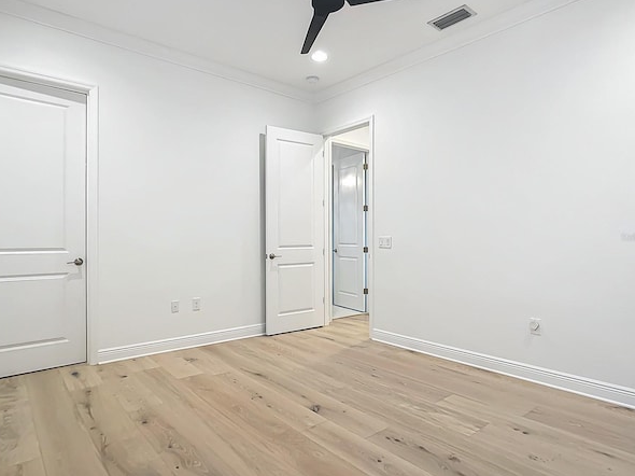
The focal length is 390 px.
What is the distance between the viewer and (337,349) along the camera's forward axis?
3.74 metres

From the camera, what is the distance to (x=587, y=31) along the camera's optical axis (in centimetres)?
262

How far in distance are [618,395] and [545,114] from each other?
1.95 meters

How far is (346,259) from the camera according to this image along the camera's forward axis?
605 centimetres

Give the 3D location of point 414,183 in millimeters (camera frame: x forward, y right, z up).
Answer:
(3700, 933, 521)

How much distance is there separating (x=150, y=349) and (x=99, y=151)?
1.80 meters

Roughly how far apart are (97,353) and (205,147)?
6.95ft

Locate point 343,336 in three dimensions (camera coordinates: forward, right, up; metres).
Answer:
(4.25, 0.29, -1.08)

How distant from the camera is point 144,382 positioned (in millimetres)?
2845

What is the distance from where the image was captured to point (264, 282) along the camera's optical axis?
14.2 feet

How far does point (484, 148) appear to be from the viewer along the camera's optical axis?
317 centimetres

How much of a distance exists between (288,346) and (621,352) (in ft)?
8.65

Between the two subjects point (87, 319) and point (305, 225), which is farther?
point (305, 225)

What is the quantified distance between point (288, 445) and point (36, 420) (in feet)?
4.96

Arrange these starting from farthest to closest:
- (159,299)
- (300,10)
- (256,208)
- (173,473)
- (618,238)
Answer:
1. (256,208)
2. (159,299)
3. (300,10)
4. (618,238)
5. (173,473)

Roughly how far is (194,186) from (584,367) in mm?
3532

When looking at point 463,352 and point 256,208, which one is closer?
point 463,352

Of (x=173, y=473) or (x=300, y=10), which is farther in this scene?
(x=300, y=10)

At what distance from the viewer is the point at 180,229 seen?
12.2ft

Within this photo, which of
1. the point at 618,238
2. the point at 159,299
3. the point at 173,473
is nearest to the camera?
the point at 173,473

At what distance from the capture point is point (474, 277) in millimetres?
3224

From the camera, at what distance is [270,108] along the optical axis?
442 cm

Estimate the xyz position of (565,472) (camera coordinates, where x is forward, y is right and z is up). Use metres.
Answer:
(1.75, 1.12, -1.06)
